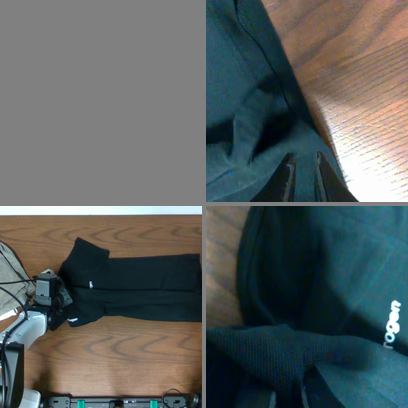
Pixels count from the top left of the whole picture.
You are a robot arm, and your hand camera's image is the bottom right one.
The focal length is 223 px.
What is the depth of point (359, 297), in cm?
16.0
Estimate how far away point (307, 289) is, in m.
0.145
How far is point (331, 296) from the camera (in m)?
0.149
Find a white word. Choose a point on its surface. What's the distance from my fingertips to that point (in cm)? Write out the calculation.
Where the fingertips would meet: pixel (286, 364), depth ≈ 9.5 cm
White word: pixel (391, 326), depth ≈ 17.3 cm
Ahead = object depth - fingertip depth = 17.3 - 9.5 = 7.8 cm
Right of the fingertips ≈ 8.2 cm
Down from the fingertips ≈ -0.2 cm
Distance = sqrt(ahead^2 + right^2 + down^2) = sqrt(7.8^2 + 8.2^2 + (-0.2)^2) = 11.3 cm
